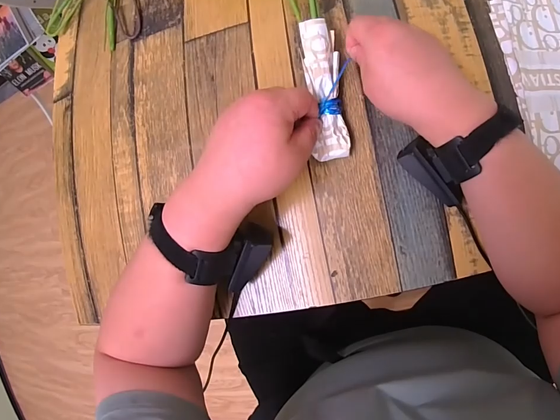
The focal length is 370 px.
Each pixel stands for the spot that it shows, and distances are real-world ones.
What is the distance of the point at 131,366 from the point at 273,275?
0.18 metres

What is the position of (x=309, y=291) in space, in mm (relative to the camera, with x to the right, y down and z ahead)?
(28, 84, 371)

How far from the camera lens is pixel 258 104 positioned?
0.29 metres

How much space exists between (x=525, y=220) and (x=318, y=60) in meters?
0.24

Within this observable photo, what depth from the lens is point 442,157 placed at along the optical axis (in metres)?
0.27

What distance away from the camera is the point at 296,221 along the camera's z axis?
37.5 centimetres

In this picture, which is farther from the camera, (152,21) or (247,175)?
(152,21)

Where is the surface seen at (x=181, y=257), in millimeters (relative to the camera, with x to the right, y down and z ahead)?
(-85, 40, 302)

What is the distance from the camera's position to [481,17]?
319mm

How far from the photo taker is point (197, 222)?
29.5cm

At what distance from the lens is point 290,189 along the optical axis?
375mm

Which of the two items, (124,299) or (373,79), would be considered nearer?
(373,79)

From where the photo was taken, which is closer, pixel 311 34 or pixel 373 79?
pixel 373 79

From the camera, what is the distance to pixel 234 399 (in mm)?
1171

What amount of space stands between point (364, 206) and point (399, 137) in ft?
0.26

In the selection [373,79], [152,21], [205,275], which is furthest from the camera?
[152,21]

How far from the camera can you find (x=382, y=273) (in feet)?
1.15

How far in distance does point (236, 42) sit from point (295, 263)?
257 millimetres

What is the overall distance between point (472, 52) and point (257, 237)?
298mm

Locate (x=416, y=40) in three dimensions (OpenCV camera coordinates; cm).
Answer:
(11.0, -14.3, 26.6)

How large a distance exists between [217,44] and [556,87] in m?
0.39

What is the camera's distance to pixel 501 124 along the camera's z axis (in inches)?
9.47

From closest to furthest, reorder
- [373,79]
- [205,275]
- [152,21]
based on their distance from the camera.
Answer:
[373,79] < [205,275] < [152,21]
